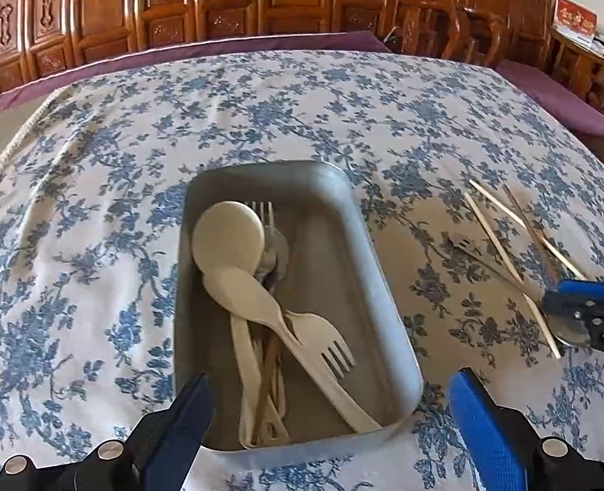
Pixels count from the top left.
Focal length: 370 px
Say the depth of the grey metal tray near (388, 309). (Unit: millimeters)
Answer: 204mm.
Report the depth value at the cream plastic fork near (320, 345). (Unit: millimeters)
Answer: 217mm.
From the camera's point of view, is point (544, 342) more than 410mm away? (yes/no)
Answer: No.
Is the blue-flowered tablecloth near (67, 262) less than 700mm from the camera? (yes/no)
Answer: Yes.
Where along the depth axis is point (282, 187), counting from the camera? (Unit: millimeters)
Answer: 300mm.
